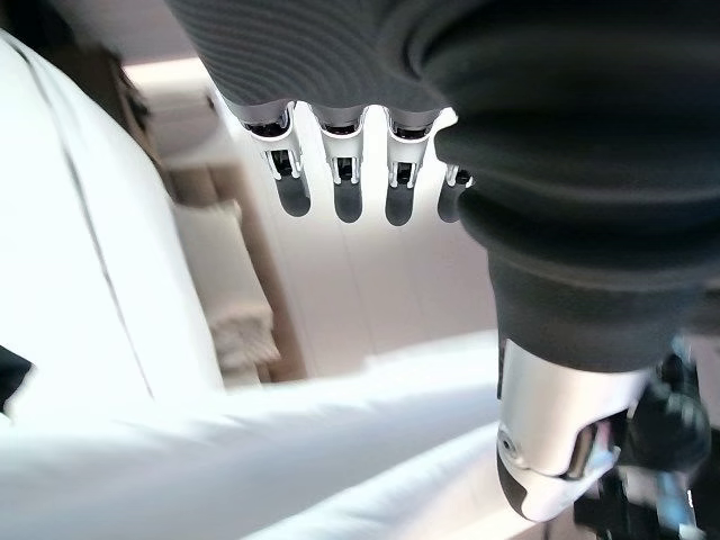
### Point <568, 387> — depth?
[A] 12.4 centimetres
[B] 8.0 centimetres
B

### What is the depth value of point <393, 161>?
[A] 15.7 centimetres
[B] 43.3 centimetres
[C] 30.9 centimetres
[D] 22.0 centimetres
A

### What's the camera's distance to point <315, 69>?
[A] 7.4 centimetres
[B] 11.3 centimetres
A

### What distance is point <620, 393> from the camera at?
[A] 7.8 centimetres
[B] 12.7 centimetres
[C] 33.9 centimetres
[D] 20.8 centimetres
A

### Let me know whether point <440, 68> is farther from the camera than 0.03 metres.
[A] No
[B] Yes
B

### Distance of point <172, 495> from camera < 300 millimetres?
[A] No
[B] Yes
B

